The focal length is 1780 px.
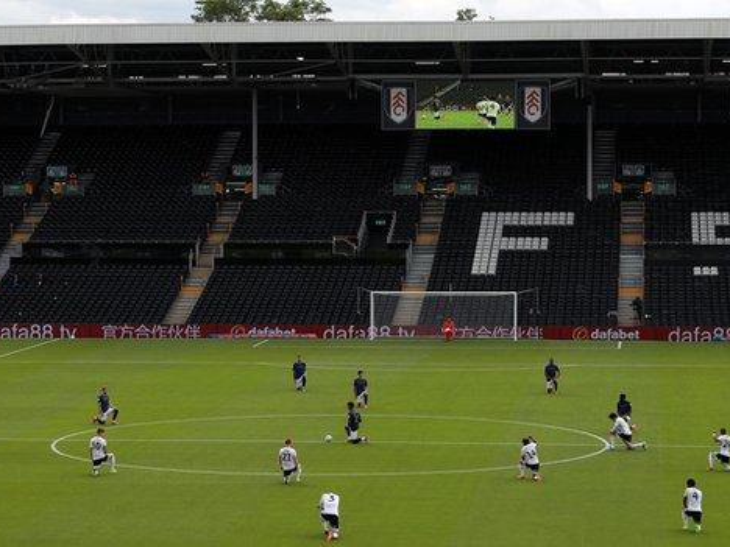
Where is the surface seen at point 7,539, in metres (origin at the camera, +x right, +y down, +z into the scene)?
(-7.62, 5.68, 37.63)

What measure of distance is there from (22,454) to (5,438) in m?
3.42

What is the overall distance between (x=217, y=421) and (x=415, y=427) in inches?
261

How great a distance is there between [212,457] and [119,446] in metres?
3.71

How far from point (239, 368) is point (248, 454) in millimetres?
24127

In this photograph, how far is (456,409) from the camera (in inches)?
2365

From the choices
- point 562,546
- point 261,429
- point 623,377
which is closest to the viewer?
point 562,546

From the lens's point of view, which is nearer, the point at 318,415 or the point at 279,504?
the point at 279,504

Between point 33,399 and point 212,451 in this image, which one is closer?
point 212,451

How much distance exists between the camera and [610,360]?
7636 centimetres

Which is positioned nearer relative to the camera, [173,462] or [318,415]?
[173,462]

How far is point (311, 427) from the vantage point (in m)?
55.7

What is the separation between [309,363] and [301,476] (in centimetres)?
3056

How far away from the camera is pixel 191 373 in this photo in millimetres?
72280

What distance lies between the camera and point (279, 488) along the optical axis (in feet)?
145

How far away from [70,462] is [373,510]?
11.3 m

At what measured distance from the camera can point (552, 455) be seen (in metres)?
49.1

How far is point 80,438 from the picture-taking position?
53423 mm

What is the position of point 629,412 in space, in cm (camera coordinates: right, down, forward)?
(774, 407, 5221)

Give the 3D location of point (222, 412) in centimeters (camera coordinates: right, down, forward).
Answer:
(-481, 468, 5971)

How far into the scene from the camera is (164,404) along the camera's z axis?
62.1 m

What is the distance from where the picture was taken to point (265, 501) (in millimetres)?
42297

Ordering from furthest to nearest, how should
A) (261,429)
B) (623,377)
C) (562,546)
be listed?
(623,377) → (261,429) → (562,546)
